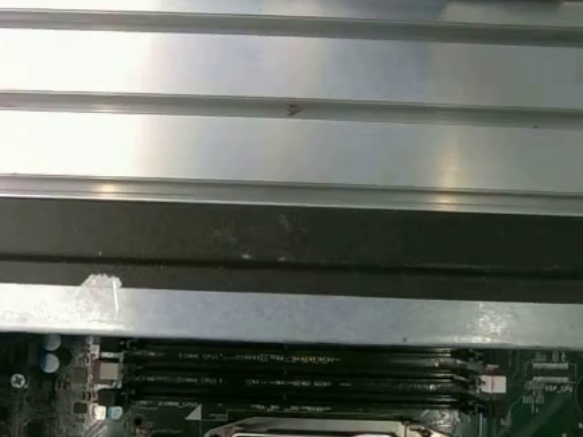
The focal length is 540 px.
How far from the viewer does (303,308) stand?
0.072 m

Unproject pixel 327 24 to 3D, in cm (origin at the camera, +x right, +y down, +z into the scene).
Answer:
(1.7, -9.3, 26.9)

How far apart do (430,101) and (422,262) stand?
0.210 m

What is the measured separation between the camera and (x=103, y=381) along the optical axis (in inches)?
7.77

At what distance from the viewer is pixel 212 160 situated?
25.5 cm

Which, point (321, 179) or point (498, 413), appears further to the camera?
point (321, 179)

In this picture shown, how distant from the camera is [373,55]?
10.64 inches

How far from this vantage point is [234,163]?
256 millimetres

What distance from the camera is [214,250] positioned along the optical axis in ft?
0.234

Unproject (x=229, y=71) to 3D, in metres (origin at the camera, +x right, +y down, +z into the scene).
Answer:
(-0.030, -0.070, 0.259)

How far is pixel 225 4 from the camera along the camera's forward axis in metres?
0.264

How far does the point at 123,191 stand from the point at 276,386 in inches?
4.59

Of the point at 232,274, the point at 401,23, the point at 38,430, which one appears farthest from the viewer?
the point at 401,23

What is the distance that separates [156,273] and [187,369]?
152 mm

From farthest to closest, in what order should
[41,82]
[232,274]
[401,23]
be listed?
1. [401,23]
2. [41,82]
3. [232,274]

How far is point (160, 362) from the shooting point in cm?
21.0

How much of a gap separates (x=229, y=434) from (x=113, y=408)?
48 mm

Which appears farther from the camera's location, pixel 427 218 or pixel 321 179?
pixel 321 179

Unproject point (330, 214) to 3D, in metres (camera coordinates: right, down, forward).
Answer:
(0.005, 0.000, 0.073)

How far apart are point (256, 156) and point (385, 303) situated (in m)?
0.191

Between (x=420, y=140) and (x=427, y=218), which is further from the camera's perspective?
(x=420, y=140)

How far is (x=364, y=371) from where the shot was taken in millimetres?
218
